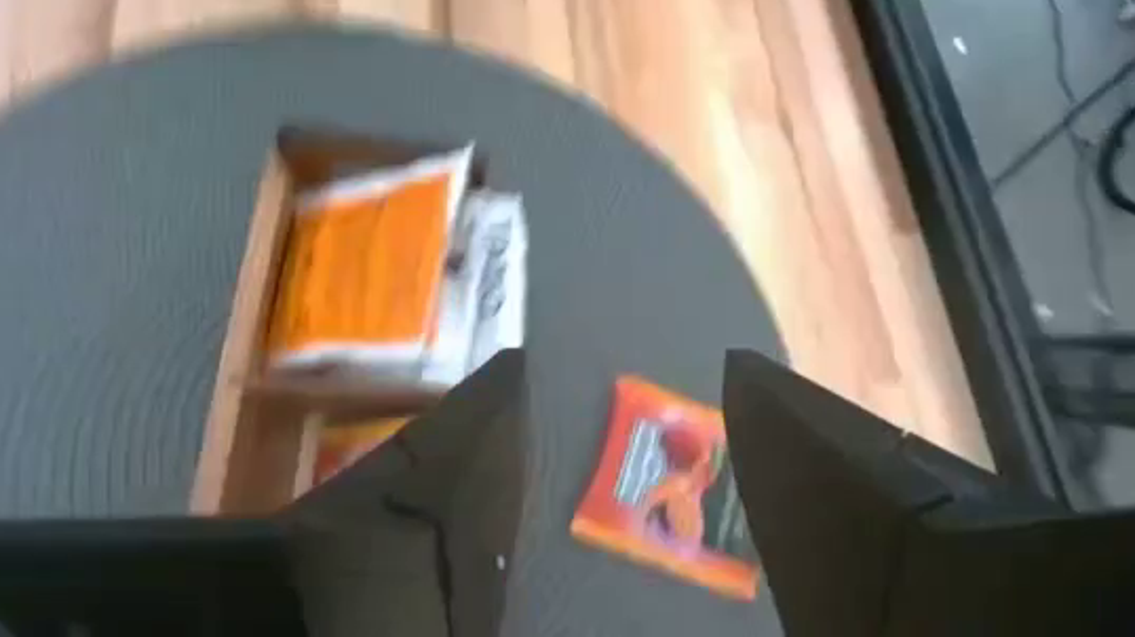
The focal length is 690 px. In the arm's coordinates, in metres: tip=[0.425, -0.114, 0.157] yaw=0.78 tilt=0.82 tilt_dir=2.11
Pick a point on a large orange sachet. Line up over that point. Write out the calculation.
Large orange sachet: pixel (661, 511)
Spot straight below the gripper: (486, 488)
Error right in the image ≈ 0.067 m
Error up in the image ≈ -0.006 m
Image right, in the arm's axes = (cos(yaw), sin(yaw)) = (cos(0.78), sin(0.78)) = (0.711, 0.703)
Image up, in the arm's axes = (-sin(yaw), cos(yaw)) = (-0.703, 0.711)
Move = error right * image right + error up * image up = 0.067 * (0.711, 0.703) + (-0.006) * (-0.703, 0.711) = (0.052, 0.043) m
Goal = tip + move = (0.425, -0.114) + (0.052, 0.043) = (0.477, -0.071) m
Distance to move = sqrt(0.052^2 + 0.043^2) = 0.067 m
Lined up before the move (within 0.02 m)? 0.067 >= 0.02, so no
